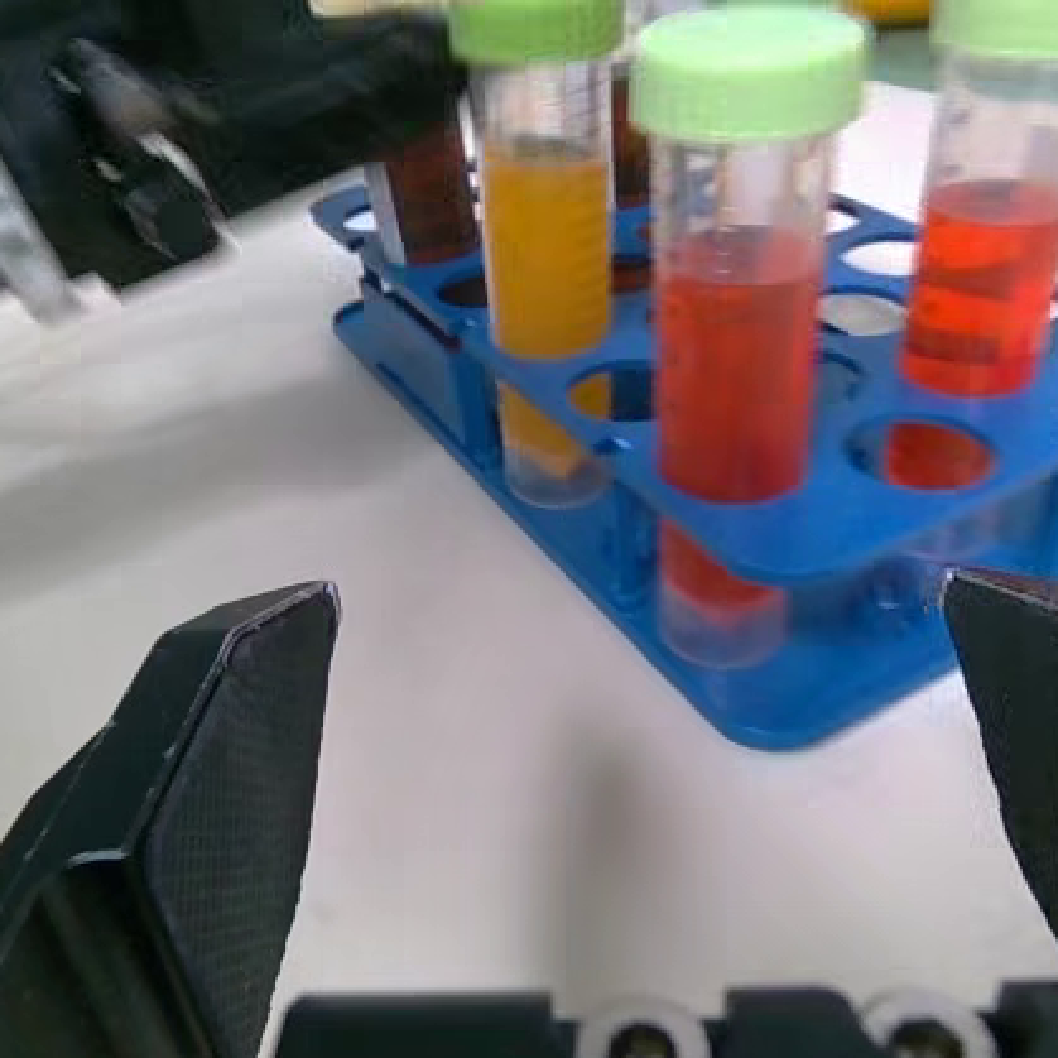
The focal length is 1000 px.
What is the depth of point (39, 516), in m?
0.275
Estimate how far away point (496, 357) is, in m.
0.222
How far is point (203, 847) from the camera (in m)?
0.069
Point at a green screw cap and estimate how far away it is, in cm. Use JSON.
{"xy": [748, 74], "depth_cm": 12.7}
